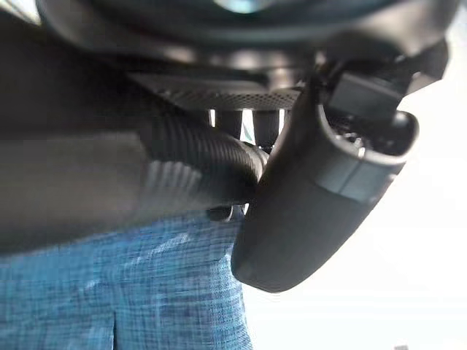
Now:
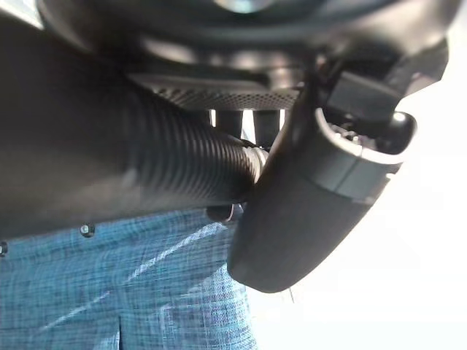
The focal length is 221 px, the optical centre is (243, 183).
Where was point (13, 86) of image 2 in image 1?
on the gripper
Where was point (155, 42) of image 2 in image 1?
on the gripper
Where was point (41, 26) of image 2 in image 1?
on the gripper
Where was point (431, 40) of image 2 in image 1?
on the gripper
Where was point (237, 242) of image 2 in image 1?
on the gripper
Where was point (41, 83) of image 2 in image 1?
on the gripper
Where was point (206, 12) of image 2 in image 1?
on the gripper
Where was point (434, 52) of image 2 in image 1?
on the gripper
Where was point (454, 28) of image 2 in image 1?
on the gripper
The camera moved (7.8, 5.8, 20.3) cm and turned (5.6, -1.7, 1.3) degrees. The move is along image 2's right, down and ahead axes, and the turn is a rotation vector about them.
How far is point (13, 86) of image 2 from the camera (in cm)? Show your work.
In image 1: it moves with the camera, so can't triangulate
Estimated depth ≈ 3.0 cm
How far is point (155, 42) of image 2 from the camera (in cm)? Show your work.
In image 1: it moves with the camera, so can't triangulate
Estimated depth ≈ 4.5 cm
